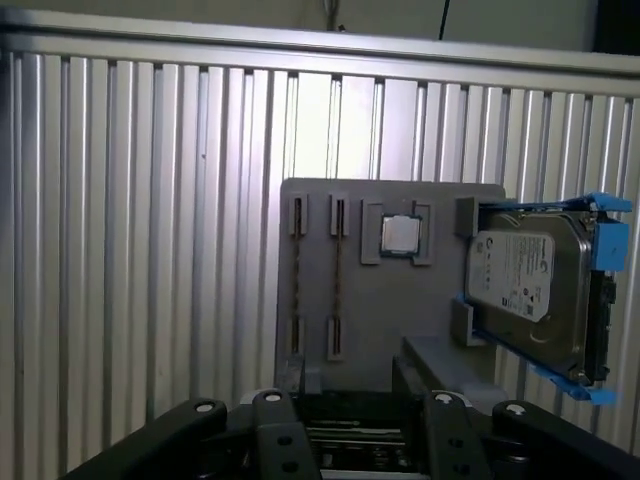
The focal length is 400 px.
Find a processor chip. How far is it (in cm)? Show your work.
Pixel: (400, 237)
Edge pixels: (399, 254), (401, 215)
Apparent size = √((401 - 399)² + (254 - 215)²) = 39 px
Actual size ≈ 3.4 cm
Distance from the camera = focal length × actual size / apparent size = 400 × 3.4 / 39 = 34.9 cm
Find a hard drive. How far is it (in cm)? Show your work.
Pixel: (525, 290)
Edge pixels: (538, 364), (542, 211)
Apparent size = √((542 - 538)² + (364 - 211)²) = 153 px
Actual size ≈ 10.0 cm
Distance from the camera = focal length × actual size / apparent size = 400 × 10.0 / 153 = 26.1 cm
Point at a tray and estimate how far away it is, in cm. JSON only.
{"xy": [400, 301], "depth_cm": 36.3}
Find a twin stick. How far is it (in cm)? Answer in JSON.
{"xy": [337, 275], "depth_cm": 35.6}
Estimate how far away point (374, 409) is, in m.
0.313
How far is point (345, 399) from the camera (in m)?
0.331
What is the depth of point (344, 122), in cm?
35.7
